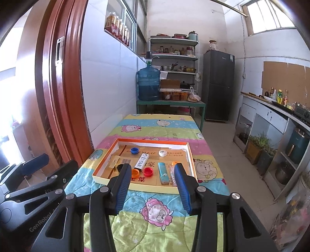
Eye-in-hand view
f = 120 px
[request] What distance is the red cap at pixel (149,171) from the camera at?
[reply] I'd estimate 36.6 centimetres.
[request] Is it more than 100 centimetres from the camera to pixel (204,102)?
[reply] Yes.
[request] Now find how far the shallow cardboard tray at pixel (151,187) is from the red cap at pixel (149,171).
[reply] About 8.2 centimetres apart.
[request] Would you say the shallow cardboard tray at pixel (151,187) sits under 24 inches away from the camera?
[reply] Yes.
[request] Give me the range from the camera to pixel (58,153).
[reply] Depth: 42.9 centimetres.
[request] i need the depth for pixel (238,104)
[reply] About 193.9 centimetres.
